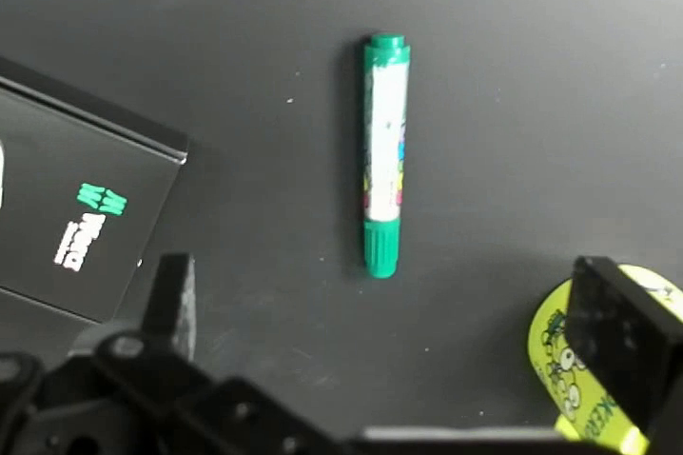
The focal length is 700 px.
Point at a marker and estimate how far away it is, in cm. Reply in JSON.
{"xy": [387, 50], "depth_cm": 30.3}
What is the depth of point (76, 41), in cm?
31.3
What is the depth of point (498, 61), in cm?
32.5
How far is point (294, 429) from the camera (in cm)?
8.9
